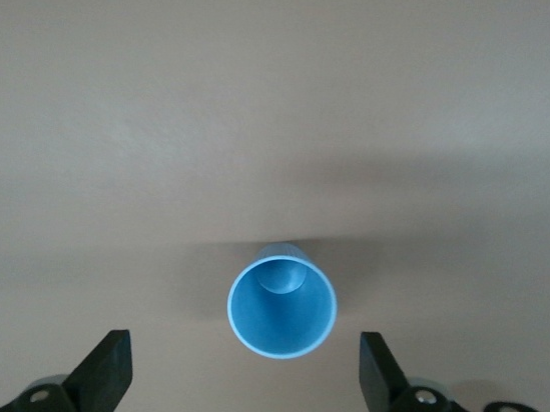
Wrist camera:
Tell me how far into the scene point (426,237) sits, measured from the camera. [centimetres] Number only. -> 39.4
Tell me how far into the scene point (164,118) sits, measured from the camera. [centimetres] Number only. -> 37.6
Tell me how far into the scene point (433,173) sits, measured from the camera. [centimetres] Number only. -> 38.5
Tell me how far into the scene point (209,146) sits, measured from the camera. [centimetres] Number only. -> 38.0
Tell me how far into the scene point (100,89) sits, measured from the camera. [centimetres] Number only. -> 37.2
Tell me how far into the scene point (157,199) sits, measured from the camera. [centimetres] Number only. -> 38.7
